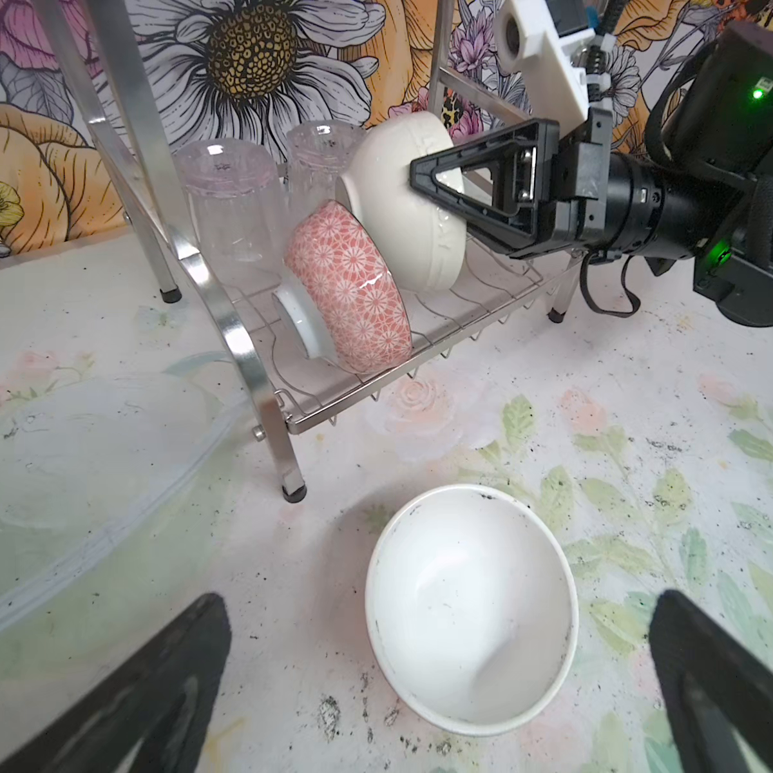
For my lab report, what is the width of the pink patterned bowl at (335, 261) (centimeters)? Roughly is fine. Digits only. 5
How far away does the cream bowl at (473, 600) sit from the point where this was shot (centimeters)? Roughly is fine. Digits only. 29
